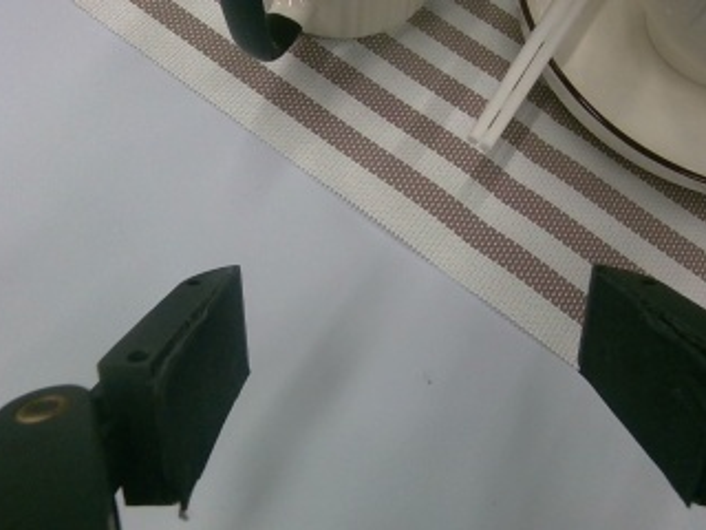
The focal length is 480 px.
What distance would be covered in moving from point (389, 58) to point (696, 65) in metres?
0.115

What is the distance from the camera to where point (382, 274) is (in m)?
0.172

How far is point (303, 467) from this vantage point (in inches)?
5.99

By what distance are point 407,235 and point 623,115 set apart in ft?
0.329

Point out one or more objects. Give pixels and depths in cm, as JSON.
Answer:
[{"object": "thin white stick", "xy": [528, 71], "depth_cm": 15.7}]

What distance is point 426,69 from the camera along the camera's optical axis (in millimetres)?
197

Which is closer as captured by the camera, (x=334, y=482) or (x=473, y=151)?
(x=334, y=482)

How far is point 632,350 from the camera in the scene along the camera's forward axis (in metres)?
0.071

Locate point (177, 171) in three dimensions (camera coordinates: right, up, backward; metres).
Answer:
(-0.064, 0.035, -0.178)

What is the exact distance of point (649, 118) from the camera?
18.8 centimetres

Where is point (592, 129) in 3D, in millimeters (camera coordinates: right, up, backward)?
(85, 48, -168)

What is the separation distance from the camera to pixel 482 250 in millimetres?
176

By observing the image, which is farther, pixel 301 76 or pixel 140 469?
pixel 301 76

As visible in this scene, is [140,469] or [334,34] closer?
[140,469]

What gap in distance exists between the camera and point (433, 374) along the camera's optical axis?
0.163 m

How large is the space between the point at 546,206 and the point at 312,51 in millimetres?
112

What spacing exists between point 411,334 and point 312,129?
8.7 cm

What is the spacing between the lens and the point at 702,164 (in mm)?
180
